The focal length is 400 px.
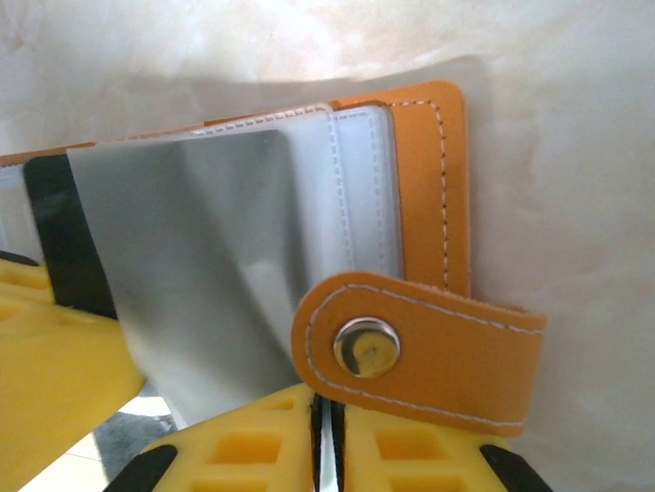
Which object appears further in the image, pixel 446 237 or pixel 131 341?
pixel 131 341

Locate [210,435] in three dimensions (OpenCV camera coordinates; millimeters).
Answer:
(-20, 31, 67)

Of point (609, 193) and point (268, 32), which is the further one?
point (268, 32)

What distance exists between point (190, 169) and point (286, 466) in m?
0.059

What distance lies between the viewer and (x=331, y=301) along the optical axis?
64mm

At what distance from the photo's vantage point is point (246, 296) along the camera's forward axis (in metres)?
0.088

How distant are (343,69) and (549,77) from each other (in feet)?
0.126

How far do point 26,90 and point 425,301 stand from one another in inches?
5.98

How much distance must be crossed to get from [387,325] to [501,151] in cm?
3.8

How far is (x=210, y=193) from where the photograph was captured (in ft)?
0.279

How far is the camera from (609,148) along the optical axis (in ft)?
0.212

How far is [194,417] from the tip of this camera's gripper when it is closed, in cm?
3.5

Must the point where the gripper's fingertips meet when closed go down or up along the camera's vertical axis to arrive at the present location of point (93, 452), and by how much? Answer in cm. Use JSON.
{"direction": "down", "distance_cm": 4.5}

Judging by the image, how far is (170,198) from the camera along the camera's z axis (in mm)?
86

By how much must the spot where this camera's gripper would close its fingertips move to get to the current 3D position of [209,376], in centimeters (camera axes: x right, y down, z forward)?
(-2.8, -0.6, 0.1)

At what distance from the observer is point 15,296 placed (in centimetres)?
8.4

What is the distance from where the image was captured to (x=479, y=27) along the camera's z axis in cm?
7.0

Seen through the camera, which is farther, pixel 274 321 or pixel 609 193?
pixel 274 321

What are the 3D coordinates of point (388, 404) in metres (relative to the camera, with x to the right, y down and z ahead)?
(0.010, 0.025, 0.066)

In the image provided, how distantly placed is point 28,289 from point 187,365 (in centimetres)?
4.1

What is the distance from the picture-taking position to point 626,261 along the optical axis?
6.6cm

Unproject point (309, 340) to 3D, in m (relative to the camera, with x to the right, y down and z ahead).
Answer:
(-0.003, 0.015, 0.065)

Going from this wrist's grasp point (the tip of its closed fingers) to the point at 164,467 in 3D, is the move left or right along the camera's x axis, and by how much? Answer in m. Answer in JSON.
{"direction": "left", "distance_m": 0.025}

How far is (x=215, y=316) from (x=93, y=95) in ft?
0.268

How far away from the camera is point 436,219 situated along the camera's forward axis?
7.2cm
